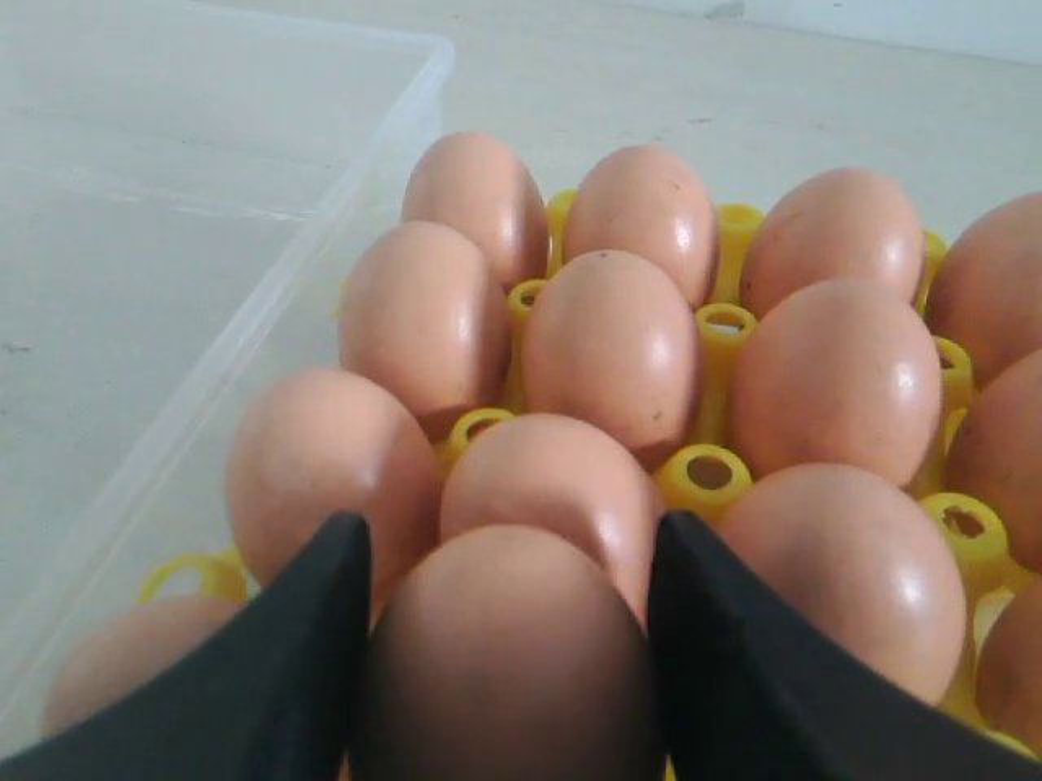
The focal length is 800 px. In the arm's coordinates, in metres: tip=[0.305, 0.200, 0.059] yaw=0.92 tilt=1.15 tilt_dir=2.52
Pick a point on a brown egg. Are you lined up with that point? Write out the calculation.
Brown egg: pixel (507, 667)
Where the gripper would land if lowered straight down: (514, 568)
Gap right in the image: about 0.000 m
Gap up in the image: about -0.023 m
Image right, in the arm's axes = (cos(yaw), sin(yaw)) = (cos(0.92), sin(0.92)) = (0.606, 0.796)
Image up, in the arm's axes = (-sin(yaw), cos(yaw)) = (-0.796, 0.606)
Move = gap right * image right + gap up * image up = 0.000 * (0.606, 0.796) + (-0.023) * (-0.796, 0.606) = (0.018, -0.014) m
Target = tip + move = (0.305, 0.200) + (0.018, -0.014) = (0.323, 0.186) m
Distance to move = sqrt(0.018^2 + (-0.014)^2) = 0.023 m
Lined up (within 0.02 m)? 0.023 >= 0.02, so no
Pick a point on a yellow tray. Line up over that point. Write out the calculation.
Yellow tray: pixel (710, 475)
Where the gripper would land if lowered straight down: (514, 568)
Gap right in the image: about 0.041 m
Gap up in the image: about 0.042 m
Image right, in the arm's axes = (cos(yaw), sin(yaw)) = (cos(0.92), sin(0.92)) = (0.606, 0.796)
Image up, in the arm's axes = (-sin(yaw), cos(yaw)) = (-0.796, 0.606)
Move = gap right * image right + gap up * image up = 0.041 * (0.606, 0.796) + 0.042 * (-0.796, 0.606) = (-0.009, 0.058) m
Target = tip + move = (0.305, 0.200) + (-0.009, 0.058) = (0.296, 0.258) m
Distance to move = sqrt((-0.009)^2 + 0.058^2) = 0.059 m
Lined up already (within 0.02 m)? 0.059 >= 0.02, so no
